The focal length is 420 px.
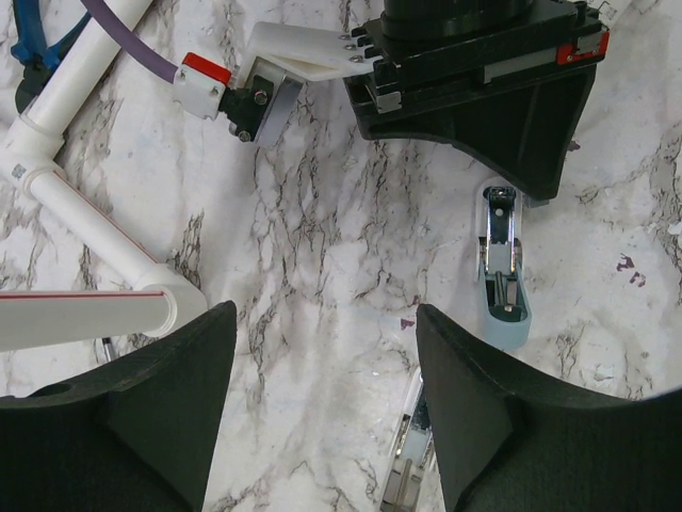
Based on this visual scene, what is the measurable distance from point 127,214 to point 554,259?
1.025 feet

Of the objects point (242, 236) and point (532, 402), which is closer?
point (532, 402)

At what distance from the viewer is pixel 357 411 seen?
0.918 ft

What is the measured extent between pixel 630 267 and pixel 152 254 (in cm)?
32.8

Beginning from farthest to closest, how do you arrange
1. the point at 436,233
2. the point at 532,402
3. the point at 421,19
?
the point at 436,233 → the point at 421,19 → the point at 532,402

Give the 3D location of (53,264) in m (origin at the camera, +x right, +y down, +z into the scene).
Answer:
(-0.241, 0.002, 0.342)

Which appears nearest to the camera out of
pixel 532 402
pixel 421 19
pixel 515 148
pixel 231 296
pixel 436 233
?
pixel 532 402

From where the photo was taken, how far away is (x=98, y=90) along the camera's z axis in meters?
0.34

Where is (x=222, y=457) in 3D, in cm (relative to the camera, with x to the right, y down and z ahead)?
(-8.9, 14.2, 30.0)

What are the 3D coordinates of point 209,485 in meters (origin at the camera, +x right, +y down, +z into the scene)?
(-0.098, 0.163, 0.301)

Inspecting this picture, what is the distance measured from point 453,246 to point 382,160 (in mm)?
76

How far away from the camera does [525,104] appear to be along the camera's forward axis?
187mm

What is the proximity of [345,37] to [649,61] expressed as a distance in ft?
0.64

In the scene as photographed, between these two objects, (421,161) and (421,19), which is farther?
(421,161)

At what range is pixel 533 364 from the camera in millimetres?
257

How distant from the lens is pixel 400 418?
273mm

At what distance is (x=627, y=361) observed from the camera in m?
0.24

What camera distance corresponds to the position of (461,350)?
0.10 metres

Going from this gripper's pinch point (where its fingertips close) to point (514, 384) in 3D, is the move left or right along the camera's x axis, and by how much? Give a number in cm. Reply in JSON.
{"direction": "right", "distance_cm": 3.9}

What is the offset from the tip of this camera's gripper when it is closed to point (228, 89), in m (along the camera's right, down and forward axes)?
(-0.040, -0.088, 0.019)

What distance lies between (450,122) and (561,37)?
0.168 feet

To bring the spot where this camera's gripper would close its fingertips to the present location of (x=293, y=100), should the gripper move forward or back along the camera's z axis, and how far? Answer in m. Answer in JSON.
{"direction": "forward", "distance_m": 0.030}

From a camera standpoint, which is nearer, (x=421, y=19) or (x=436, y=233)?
(x=421, y=19)

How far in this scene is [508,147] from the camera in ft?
0.67

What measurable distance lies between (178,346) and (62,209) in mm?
279

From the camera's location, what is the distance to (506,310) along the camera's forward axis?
8.22 inches

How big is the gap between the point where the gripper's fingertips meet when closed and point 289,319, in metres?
0.15
